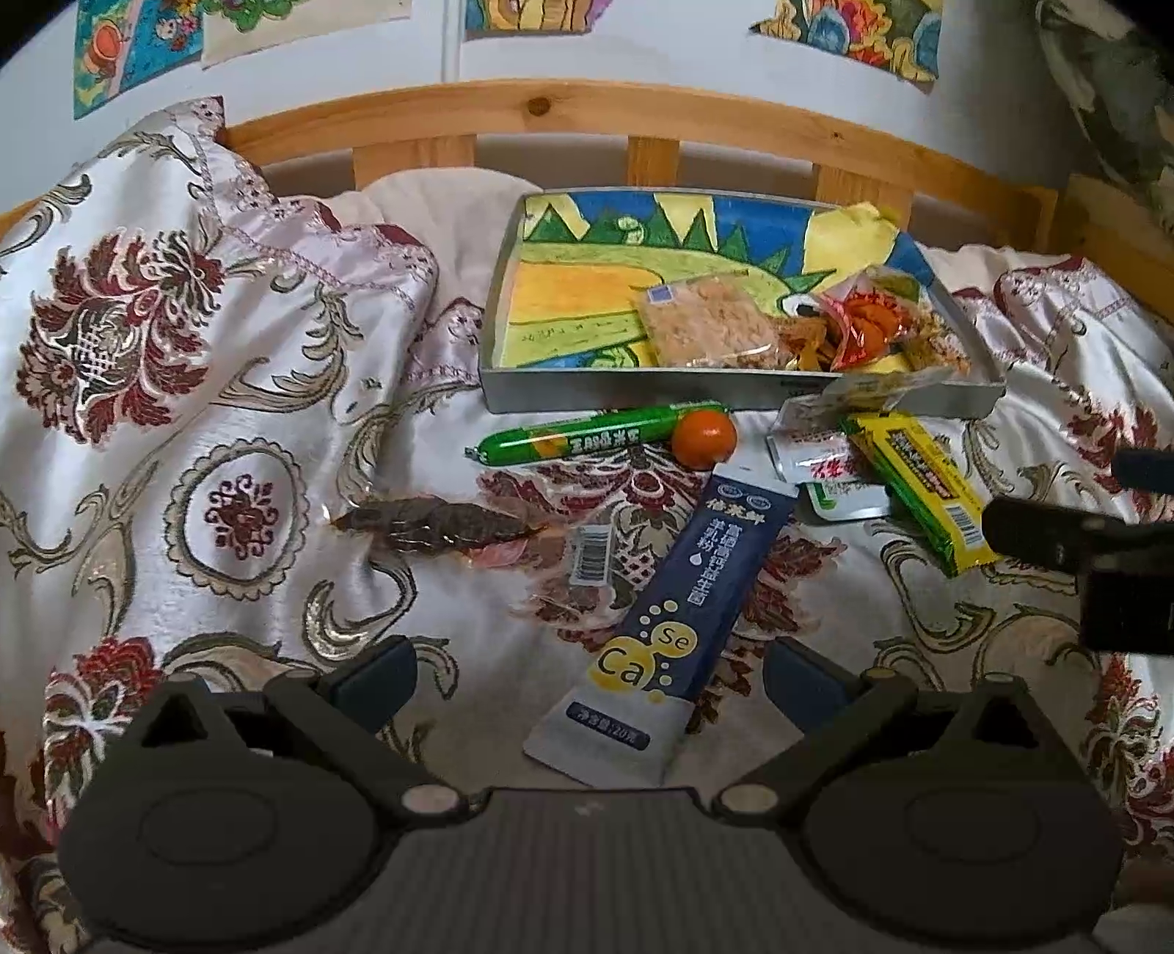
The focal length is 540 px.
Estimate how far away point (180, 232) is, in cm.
26.1
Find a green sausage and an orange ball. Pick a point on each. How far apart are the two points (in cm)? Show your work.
Green sausage: pixel (599, 437), depth: about 27.9 cm
Orange ball: pixel (703, 439), depth: about 26.5 cm
Difference in the image plane: about 5.2 cm
Depth difference = 27.9 - 26.5 = 1.4 cm
Distance = sqrt(difference in the image plane^2 + depth difference^2) = sqrt(5.2^2 + 1.4^2) = 5.4 cm
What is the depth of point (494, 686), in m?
0.17
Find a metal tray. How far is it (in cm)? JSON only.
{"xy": [734, 401], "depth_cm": 30.1}
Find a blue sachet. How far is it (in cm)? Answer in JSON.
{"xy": [676, 610], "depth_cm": 19.7}
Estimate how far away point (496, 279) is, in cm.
35.3
